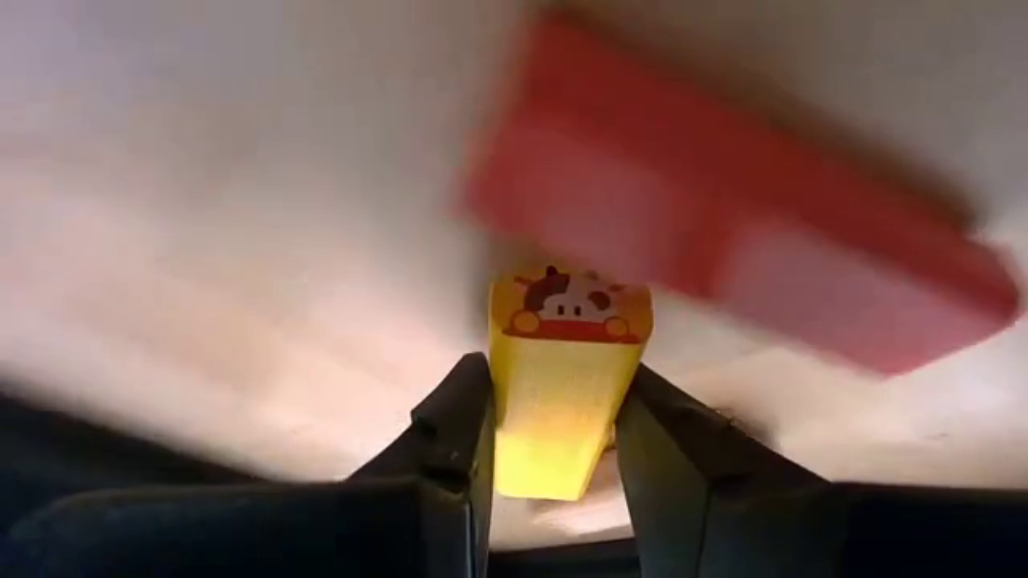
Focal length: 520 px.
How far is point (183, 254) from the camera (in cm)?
10.7
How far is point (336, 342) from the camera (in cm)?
12.6
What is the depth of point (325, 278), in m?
0.107
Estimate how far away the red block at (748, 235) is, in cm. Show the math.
Physical size ~ 2.5 cm
Edges: (717, 306), (793, 134)
Apparent size = sqrt((793 - 717)**2 + (306 - 134)**2) = 188 px
Distance from the camera = focal length * physical size / apparent size = 520 * 2.5 / 188 = 6.9 cm
